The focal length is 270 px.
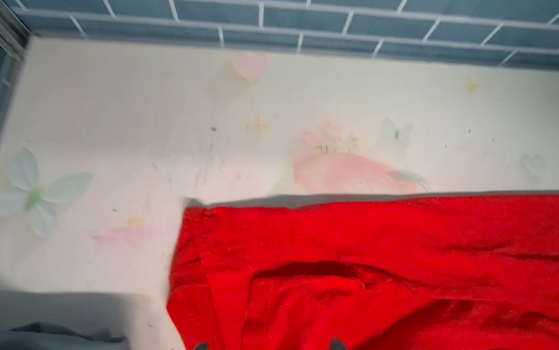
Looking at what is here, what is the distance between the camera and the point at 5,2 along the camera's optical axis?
334mm

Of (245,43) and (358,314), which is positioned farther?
(245,43)

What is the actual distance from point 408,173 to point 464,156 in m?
0.089

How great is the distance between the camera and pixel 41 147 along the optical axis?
0.336m

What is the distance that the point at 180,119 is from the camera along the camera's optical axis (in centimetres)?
36.5

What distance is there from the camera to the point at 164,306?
0.294 meters

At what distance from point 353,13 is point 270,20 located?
110 mm

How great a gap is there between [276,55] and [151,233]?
29.5cm

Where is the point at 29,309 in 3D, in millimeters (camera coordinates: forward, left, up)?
(280, 273, -136)

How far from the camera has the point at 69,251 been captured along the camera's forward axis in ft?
0.986

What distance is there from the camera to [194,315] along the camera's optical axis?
11.37 inches

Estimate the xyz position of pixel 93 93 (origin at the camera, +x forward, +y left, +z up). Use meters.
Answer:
(0.366, 0.258, 0.105)

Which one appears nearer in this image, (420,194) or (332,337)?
(332,337)

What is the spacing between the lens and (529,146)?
401 mm

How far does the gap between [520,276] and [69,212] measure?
55.9cm

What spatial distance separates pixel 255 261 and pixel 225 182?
101mm

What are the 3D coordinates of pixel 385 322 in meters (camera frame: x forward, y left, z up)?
(0.314, -0.123, -0.162)

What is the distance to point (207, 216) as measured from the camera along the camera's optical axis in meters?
0.322

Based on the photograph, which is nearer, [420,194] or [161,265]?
[161,265]

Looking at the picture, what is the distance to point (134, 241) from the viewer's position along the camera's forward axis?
0.311 meters

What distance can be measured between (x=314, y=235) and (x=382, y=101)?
0.701ft
